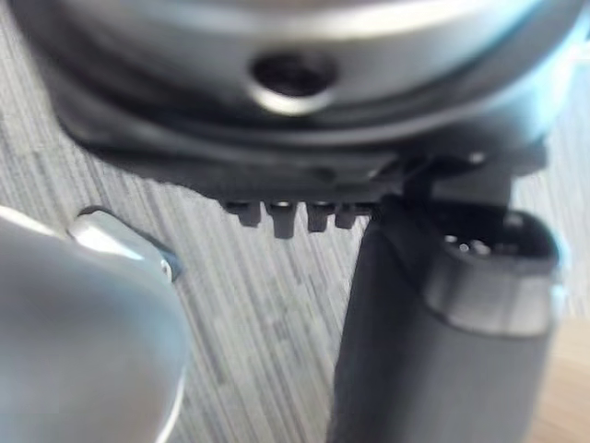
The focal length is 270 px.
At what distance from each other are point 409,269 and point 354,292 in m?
0.020

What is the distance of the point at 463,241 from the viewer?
0.049 meters

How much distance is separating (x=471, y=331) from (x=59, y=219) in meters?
0.574

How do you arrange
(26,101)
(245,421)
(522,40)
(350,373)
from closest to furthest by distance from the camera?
(522,40), (350,373), (26,101), (245,421)

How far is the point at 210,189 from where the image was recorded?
0.072m

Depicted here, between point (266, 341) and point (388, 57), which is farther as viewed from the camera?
point (266, 341)

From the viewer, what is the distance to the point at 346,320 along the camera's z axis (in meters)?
0.068

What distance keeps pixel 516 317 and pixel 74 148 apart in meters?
0.596

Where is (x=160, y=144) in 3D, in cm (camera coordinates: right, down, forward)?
(-2.9, -1.9, 5.3)

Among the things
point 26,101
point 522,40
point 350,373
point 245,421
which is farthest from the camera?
point 245,421

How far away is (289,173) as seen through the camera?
0.200 feet

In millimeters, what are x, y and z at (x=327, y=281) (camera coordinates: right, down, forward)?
(50, 103, 683)

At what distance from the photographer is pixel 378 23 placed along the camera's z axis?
0.041 meters

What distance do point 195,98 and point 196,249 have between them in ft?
1.719

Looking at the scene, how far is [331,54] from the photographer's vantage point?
0.142 feet

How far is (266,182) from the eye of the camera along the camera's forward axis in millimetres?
65

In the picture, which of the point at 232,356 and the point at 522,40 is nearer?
the point at 522,40

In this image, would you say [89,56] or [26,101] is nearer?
[89,56]

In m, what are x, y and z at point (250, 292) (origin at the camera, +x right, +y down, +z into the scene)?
(-0.122, 0.110, 0.586)

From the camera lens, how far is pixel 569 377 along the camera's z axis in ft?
1.594

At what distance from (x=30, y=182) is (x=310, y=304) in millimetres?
553

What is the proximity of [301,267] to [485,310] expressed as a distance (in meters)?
0.607

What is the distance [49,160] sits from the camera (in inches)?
16.79
